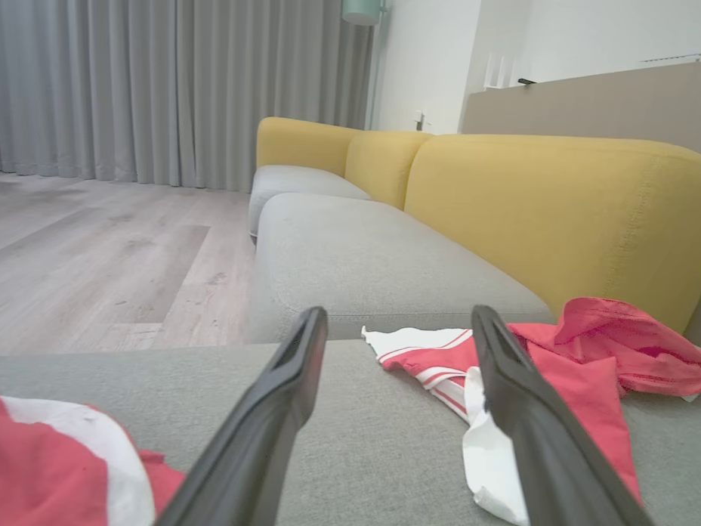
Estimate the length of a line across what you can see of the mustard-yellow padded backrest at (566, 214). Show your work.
True span ≈ 40.2 cm
Edges: (554, 313), (577, 137)
Span in the image = sqrt((577 - 554)^2 + (313 - 137)^2) = 177 px
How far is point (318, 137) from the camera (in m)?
2.577
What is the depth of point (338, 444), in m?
0.257
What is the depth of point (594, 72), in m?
1.349
